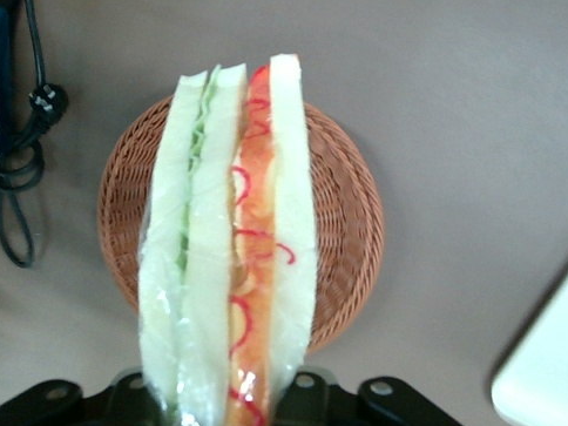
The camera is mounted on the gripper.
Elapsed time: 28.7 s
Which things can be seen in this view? There is a wrapped sandwich, a round wicker basket, a dark cable, a white object at the right edge and part of a black gripper.
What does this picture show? A wrapped sandwich is held by a black gripper above a round woven basket on a grey surface.
Determine whether pixel x=195, y=396 is located at a distance greater than 0.07 metres from the camera. Yes or no? yes
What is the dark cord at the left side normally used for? Carrying electrical power
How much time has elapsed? 28.7 seconds
